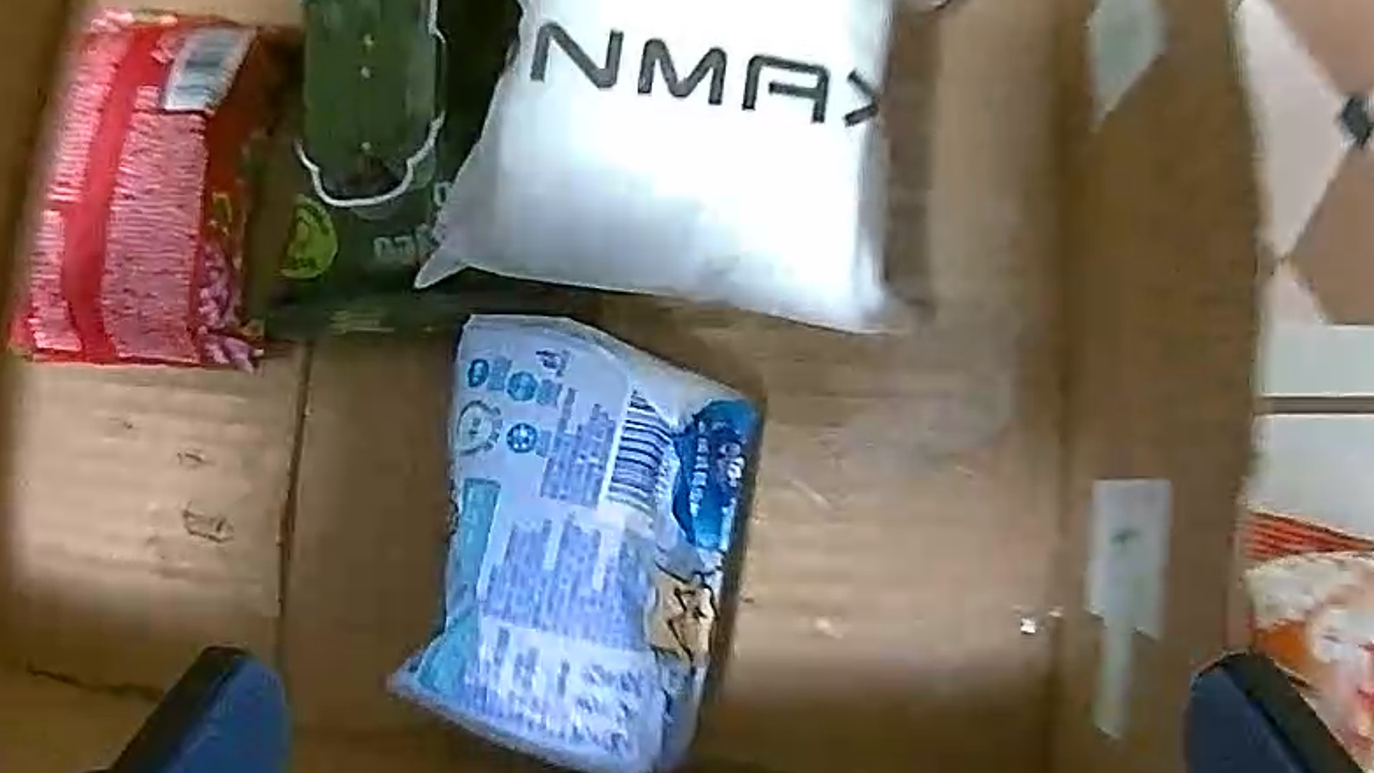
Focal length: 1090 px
Q: If I'm looking through this camera, how far away is the blue tissue pack @ [598, 468], in meters?
A: The z-distance from the camera to the blue tissue pack @ [598, 468] is 0.225 meters.
Q: If I'm looking through this camera, how far away is the white pouch @ [686, 134], in meters?
A: The z-distance from the camera to the white pouch @ [686, 134] is 0.211 meters.
Q: Give your best guess for how wide the blue tissue pack @ [598, 468] is. Answer in meters.
A: The blue tissue pack @ [598, 468] measures 0.061 meters across.
Q: Roughly how far is the white pouch @ [686, 134] from the blue tissue pack @ [598, 468] in the actual scene, in meters?
A: The segment joining the white pouch @ [686, 134] and the blue tissue pack @ [598, 468] has a length of 0.071 meters.
Q: What size is the blue tissue pack @ [598, 468] along its longest edge, in meters?
A: The overall length of the blue tissue pack @ [598, 468] works out to 0.090 meters.
